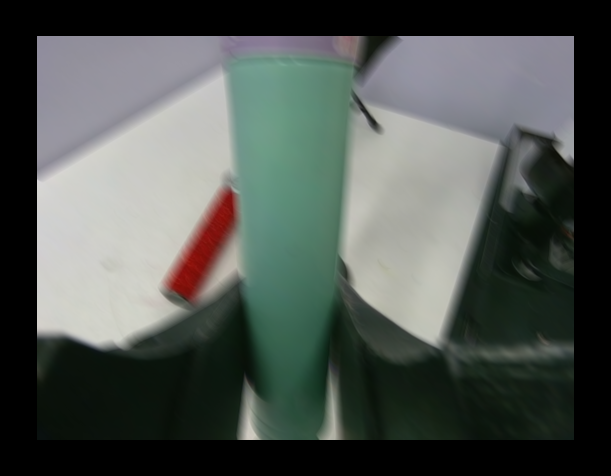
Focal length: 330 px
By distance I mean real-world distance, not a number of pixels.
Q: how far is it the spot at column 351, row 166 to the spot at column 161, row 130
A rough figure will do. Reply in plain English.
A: My estimate is 394mm.
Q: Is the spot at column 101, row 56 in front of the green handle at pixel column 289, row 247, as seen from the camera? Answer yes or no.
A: No
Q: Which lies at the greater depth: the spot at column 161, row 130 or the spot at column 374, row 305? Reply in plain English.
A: My answer is the spot at column 161, row 130.
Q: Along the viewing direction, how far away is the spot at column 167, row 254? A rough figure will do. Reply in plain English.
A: The camera is 478mm from the spot at column 167, row 254.
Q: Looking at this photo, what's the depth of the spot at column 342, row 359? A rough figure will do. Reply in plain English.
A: I'd estimate 92mm.
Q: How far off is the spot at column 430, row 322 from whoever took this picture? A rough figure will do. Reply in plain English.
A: Its depth is about 422mm.
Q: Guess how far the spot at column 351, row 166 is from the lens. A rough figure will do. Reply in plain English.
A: Depth: 614mm.
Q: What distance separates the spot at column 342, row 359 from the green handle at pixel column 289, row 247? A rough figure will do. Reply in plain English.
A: Just about 35mm.
